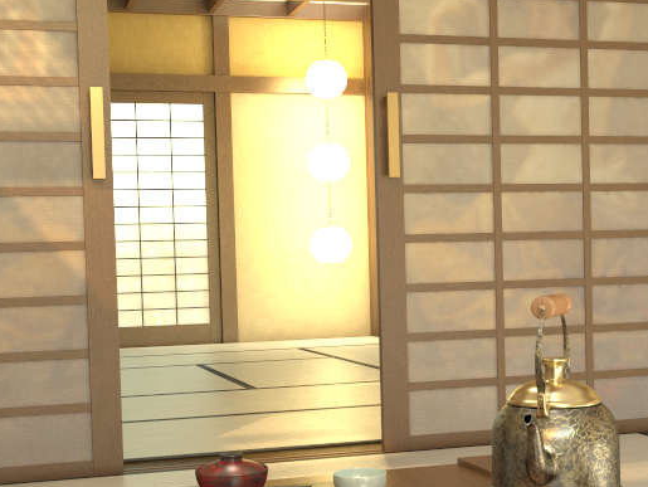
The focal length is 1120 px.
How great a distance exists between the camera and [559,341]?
423cm

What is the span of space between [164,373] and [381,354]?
11.4 ft

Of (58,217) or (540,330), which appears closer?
(540,330)

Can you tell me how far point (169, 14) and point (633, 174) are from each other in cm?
635

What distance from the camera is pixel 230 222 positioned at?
9956 millimetres

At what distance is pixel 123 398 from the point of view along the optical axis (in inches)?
232

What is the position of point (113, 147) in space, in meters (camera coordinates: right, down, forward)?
(-1.82, -0.82, 9.74)

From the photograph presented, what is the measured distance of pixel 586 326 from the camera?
14.0 ft

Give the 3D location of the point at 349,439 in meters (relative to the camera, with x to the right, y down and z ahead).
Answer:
(0.10, 0.76, 4.28)

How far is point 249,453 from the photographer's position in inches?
161

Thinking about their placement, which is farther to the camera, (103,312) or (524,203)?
(524,203)

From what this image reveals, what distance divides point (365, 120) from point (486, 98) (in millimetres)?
6244

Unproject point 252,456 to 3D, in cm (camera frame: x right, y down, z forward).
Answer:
(-26, 78, 403)

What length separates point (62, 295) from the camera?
3708 millimetres

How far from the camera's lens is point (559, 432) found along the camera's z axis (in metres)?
1.43

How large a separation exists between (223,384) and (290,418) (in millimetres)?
1563

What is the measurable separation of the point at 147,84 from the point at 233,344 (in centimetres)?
236

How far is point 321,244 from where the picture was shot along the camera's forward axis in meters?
9.55

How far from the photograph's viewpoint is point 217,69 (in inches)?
392

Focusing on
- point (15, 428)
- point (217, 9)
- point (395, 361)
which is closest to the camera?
point (15, 428)

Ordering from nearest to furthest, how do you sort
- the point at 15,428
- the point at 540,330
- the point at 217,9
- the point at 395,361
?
the point at 540,330
the point at 15,428
the point at 395,361
the point at 217,9

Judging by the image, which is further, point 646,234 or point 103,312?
point 646,234

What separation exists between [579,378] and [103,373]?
179 centimetres
